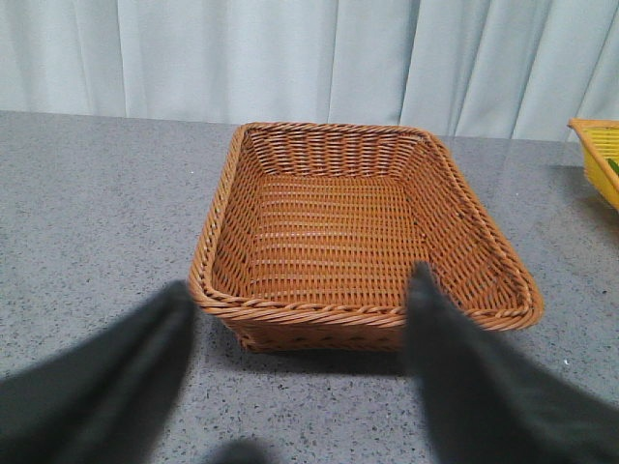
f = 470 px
Estimate depth: pixel (320, 382). Measure in centimetres. Format: JSON
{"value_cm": 33.3}
camera distance: the empty brown wicker basket @ (233, 198) less than pixel (427, 153)? Format: JSON
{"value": true}
How far off is pixel (535, 258) from whoever took this picture? Measure in centimetres. Format: JSON
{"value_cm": 48.4}
How far away does pixel (2, 423) sit from the point where this was shot? Measure in centimetres. Format: JSON
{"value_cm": 6.1}
I want to know how far pixel (72, 93) is from the camera. Measure in centimetres. Format: JSON
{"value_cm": 72.7}
Which is the closer of the two, pixel (56, 33) or pixel (465, 336)? Format: JSON
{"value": "pixel (465, 336)"}
what is distance between pixel (465, 336) and the empty brown wicker basket @ (233, 198)
Measure in centimetres. Format: JSON
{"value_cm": 36.6}
